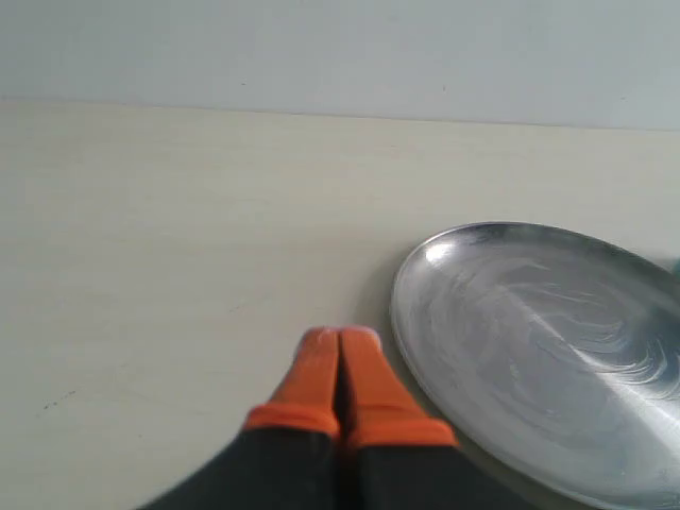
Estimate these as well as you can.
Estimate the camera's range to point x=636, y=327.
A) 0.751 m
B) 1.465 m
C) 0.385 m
C)
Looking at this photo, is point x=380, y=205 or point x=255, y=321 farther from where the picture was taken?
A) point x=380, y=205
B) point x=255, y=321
A)
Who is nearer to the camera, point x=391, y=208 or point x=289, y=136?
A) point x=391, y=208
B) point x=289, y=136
A)
